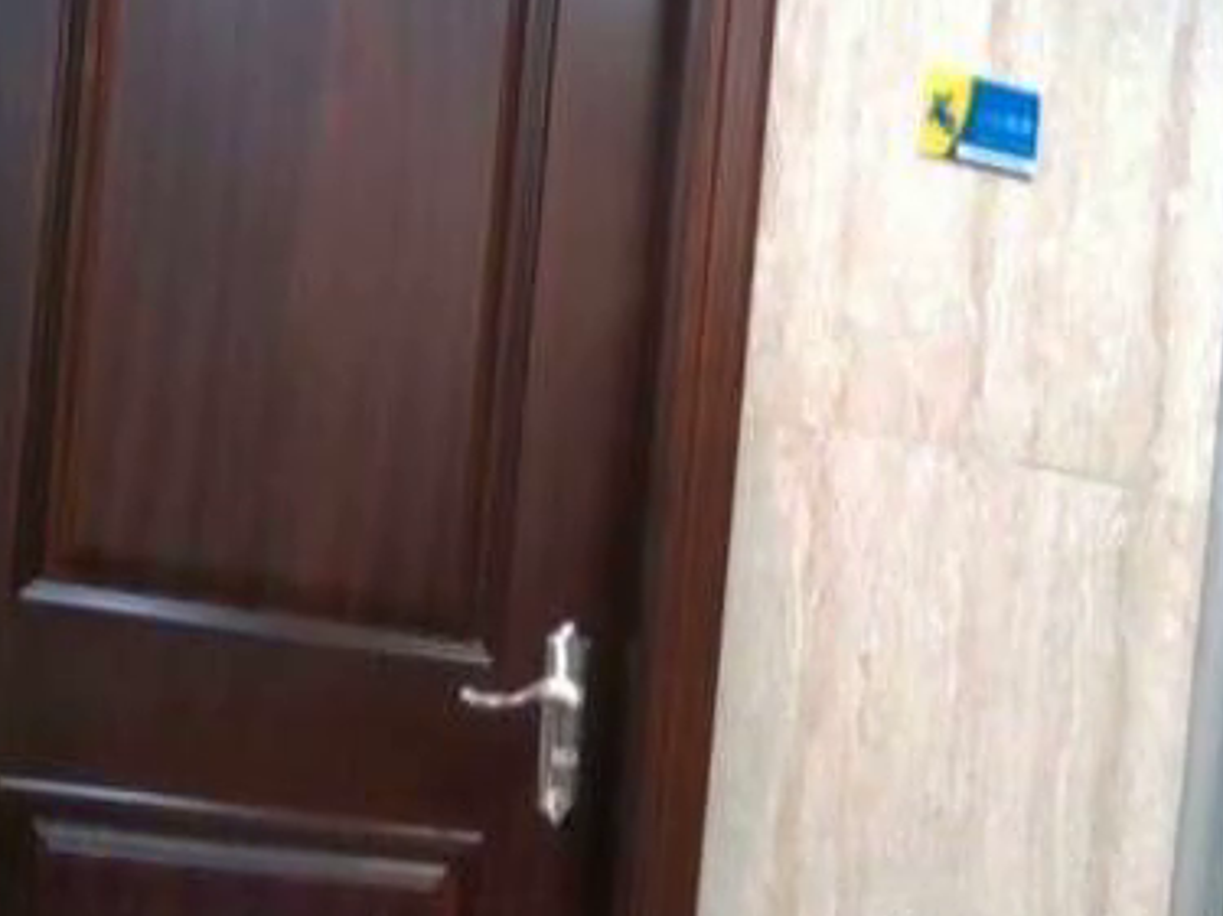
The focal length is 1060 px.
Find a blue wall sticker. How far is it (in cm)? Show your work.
Location: (983, 118)
Edge pixels: (920, 108), (1038, 134)
Size in pixels = sqrt((1038 - 920)^2 + (134 - 108)^2) = 121 px
Real size: about 12.2 cm
Depth = focal length * real size / size in pixels = 1060 * 12.2 / 121 = 106.9 cm
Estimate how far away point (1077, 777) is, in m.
1.02
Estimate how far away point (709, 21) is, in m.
0.95
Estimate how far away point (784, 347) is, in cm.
97.2
